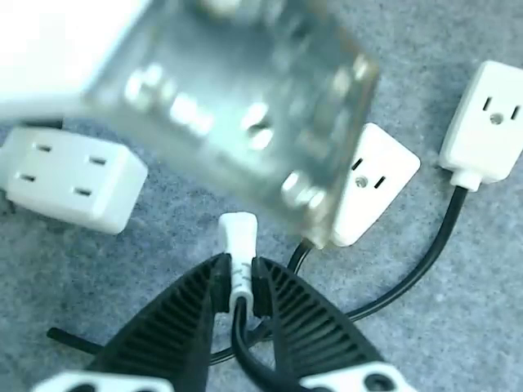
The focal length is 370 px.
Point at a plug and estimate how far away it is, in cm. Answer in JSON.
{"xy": [482, 147], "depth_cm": 16.5}
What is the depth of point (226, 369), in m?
0.154
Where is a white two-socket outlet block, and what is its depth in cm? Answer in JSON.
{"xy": [384, 165], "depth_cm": 15.9}
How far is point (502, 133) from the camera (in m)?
0.166
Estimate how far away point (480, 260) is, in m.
0.170
